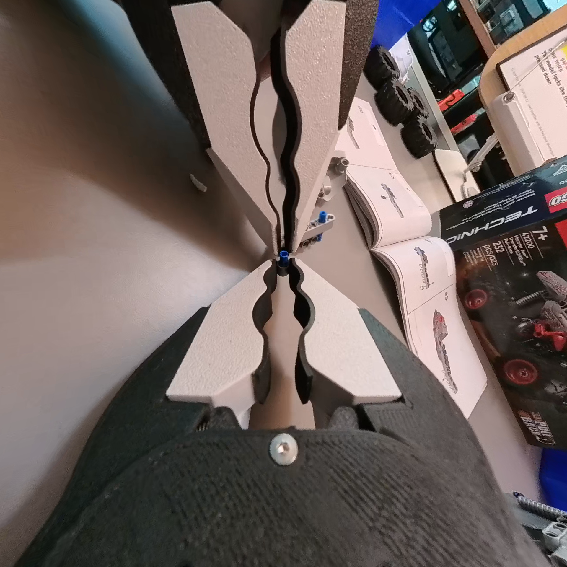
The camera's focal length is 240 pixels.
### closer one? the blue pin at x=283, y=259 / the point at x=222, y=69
The point at x=222, y=69 is closest.

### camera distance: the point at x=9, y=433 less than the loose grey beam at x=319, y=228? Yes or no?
yes

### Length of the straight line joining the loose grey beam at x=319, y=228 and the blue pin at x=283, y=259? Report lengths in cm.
Around 4.3 cm, point to point.

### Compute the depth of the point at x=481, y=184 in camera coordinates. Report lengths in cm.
156.5 cm.

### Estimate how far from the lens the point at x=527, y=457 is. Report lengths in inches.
Somewhere near 11.5 in.

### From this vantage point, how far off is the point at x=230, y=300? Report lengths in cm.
That's 9.8 cm.

